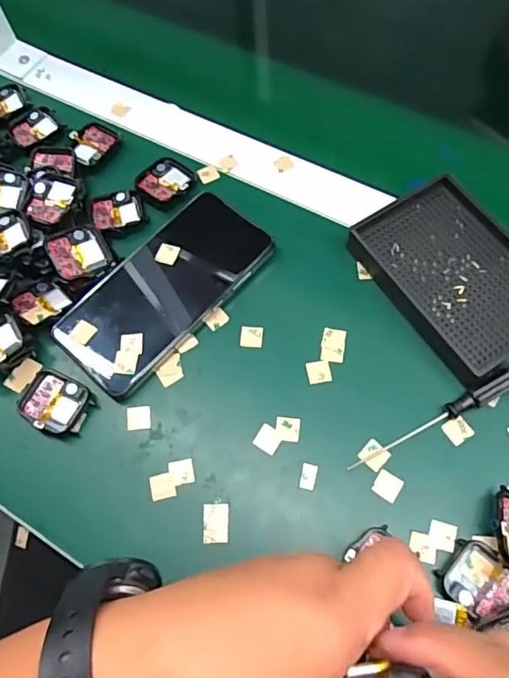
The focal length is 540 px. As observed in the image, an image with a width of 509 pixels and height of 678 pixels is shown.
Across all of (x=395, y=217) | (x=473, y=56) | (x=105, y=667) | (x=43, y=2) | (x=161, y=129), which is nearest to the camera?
(x=105, y=667)

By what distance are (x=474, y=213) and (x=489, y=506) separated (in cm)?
20.5

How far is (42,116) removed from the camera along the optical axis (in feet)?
1.552

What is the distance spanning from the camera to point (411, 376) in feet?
1.184

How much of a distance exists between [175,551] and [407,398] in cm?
17.7

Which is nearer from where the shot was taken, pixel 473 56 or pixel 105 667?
pixel 105 667

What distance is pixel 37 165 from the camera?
431mm

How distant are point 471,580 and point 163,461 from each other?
0.648ft

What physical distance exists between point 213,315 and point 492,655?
0.261 meters

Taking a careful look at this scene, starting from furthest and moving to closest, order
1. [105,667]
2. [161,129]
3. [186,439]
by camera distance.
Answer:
[161,129] → [186,439] → [105,667]

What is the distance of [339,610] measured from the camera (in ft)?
0.701

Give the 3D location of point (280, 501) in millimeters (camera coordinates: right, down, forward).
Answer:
(16, 102, 336)

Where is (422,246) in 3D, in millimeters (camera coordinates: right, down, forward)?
(121, -67, 384)

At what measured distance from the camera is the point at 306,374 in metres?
0.368

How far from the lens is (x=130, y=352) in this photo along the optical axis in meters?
0.372

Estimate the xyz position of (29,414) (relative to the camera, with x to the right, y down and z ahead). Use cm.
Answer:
(-15.1, 5.1, 36.1)

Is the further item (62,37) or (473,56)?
(473,56)

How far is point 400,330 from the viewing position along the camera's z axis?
14.77 inches

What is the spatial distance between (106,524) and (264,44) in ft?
2.867

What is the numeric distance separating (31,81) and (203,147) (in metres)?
0.188

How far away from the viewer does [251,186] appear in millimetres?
432

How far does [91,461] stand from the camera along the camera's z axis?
1.174ft
